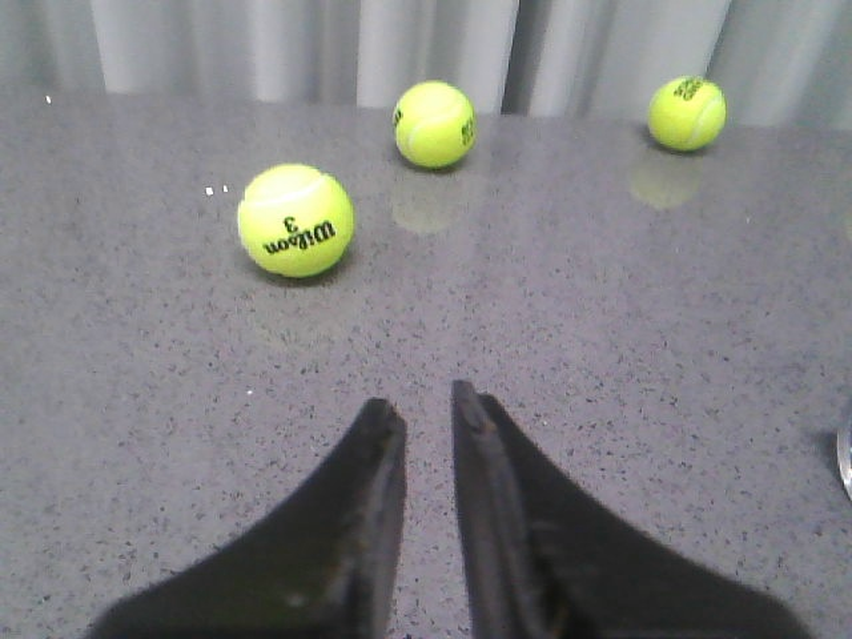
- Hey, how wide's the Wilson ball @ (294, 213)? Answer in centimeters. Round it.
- About 7 centimeters
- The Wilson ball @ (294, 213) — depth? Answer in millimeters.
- About 375 millimeters
